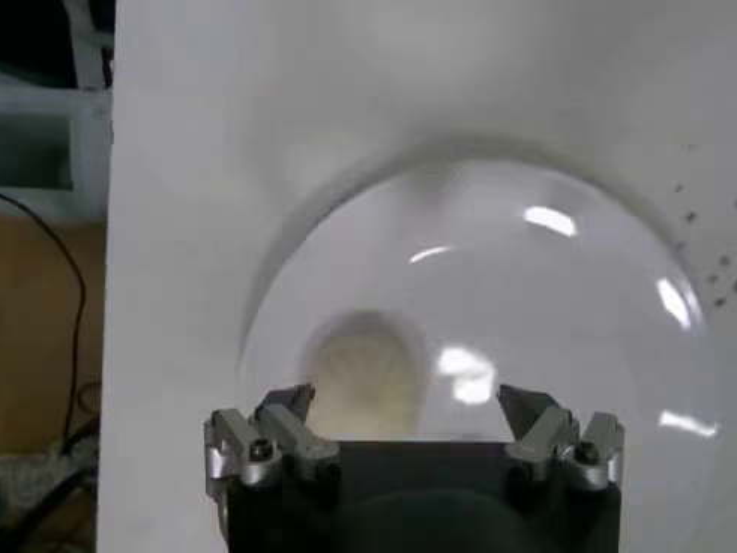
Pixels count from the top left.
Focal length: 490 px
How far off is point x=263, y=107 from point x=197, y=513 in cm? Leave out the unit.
28.7

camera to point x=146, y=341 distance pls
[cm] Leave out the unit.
34.5

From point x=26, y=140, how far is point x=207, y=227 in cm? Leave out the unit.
70.9

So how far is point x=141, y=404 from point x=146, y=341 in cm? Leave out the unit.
4.4

